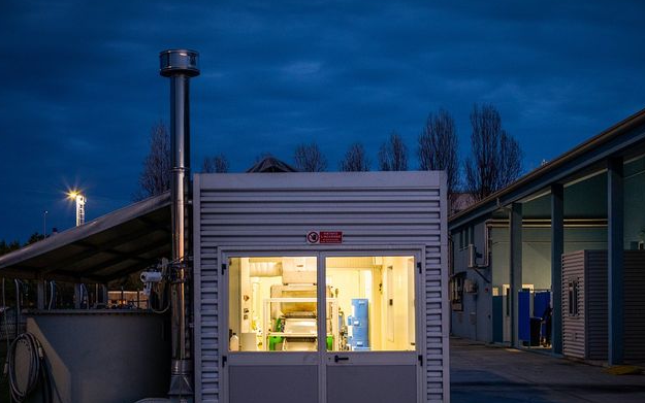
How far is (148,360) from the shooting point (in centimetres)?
1119

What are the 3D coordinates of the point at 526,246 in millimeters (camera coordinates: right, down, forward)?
(8369, 1861, 40915)

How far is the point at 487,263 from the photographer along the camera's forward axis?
129 ft

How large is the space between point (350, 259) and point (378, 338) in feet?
2.93

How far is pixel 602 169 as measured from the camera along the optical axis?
27.3 metres

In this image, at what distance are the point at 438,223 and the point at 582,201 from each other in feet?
93.0

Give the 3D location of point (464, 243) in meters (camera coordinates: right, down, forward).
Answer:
(6.58, 1.96, 46.15)

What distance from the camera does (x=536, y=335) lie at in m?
35.3

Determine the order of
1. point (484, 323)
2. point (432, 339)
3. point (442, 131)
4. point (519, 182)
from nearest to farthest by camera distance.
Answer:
point (432, 339), point (519, 182), point (484, 323), point (442, 131)

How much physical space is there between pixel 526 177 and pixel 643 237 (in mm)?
4580

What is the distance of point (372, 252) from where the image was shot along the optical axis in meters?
10.4

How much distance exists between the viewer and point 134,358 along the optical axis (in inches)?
438

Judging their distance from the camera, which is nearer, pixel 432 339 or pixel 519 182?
pixel 432 339

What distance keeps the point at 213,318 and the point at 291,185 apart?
162cm

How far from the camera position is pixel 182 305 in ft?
33.9

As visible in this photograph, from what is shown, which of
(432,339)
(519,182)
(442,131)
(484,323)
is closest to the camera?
(432,339)

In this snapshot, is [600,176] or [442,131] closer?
[600,176]

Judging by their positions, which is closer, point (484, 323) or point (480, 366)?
point (480, 366)

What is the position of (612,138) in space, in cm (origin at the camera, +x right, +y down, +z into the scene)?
(702, -152, 2421)

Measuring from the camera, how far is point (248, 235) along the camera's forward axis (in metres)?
10.5

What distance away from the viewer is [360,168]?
58808mm

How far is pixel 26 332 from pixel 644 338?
1923 cm

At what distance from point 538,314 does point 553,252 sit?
5022 mm
